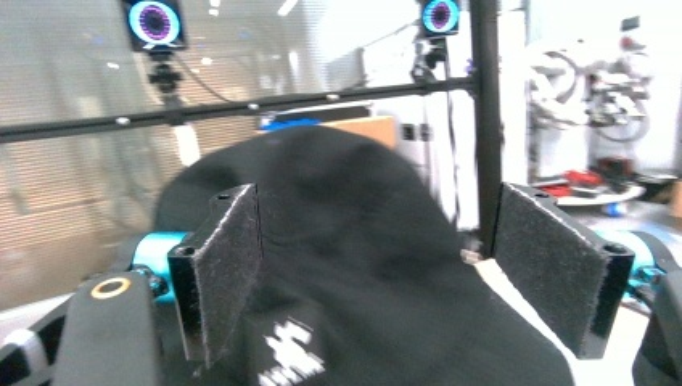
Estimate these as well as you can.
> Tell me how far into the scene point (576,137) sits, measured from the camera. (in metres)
Approx. 2.697m.
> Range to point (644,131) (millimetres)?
Approx. 2765mm.
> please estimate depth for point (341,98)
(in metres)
Approx. 1.218m.
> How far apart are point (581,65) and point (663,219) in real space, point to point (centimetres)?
Approx. 122.4cm.
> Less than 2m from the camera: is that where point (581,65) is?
No.
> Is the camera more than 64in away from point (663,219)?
Yes.
